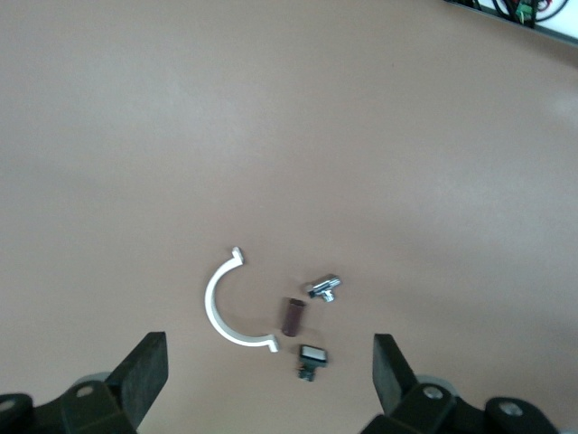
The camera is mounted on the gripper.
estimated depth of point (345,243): 62.0 cm
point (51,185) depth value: 61.2 cm
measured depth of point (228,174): 60.5 cm
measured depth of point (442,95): 58.0 cm
